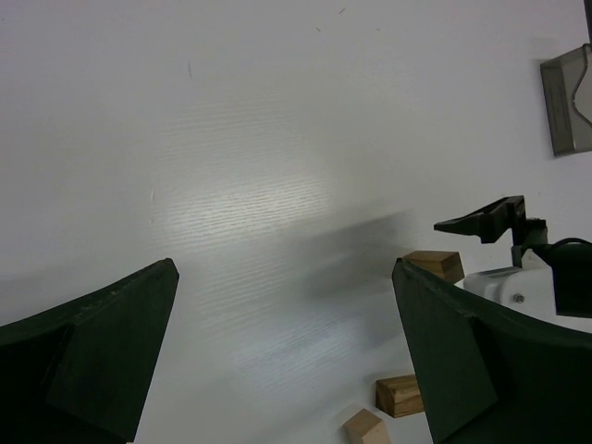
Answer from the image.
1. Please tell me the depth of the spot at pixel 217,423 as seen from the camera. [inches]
About 12.2 in
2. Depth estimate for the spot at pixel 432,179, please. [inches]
About 17.7 in
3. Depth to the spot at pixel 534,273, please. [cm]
About 21.5 cm
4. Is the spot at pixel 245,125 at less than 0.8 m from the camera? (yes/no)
Yes
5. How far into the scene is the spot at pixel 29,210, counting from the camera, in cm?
About 25.2 cm
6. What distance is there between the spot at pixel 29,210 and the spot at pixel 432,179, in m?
About 0.410 m
